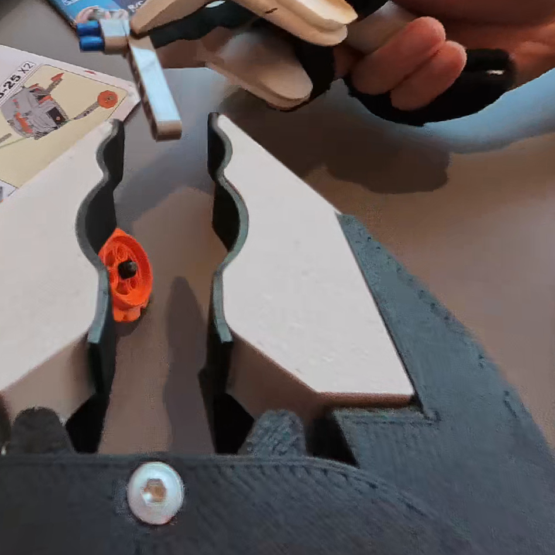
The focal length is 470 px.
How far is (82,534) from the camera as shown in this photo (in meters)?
0.051

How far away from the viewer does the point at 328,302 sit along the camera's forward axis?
8.3 centimetres

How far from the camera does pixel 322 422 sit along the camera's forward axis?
0.236 feet

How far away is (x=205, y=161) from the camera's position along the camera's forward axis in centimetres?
24.3

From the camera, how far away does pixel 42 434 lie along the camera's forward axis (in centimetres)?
6.0

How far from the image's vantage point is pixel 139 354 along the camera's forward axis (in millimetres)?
199

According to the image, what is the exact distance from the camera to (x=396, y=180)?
24.4cm

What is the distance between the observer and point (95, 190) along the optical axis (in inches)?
3.70
